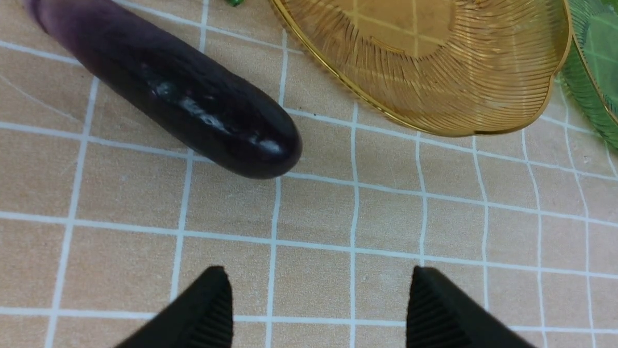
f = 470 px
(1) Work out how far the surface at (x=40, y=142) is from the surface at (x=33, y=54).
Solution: About 4.4 centimeters.
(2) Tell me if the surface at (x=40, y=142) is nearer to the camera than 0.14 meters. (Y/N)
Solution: N.
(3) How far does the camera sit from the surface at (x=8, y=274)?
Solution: About 19.6 centimeters.
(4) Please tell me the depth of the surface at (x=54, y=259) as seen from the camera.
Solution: About 20.4 centimeters.
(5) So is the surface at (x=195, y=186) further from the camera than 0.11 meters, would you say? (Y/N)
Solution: Y.
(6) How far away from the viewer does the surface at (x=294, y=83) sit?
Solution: About 27.9 centimeters.
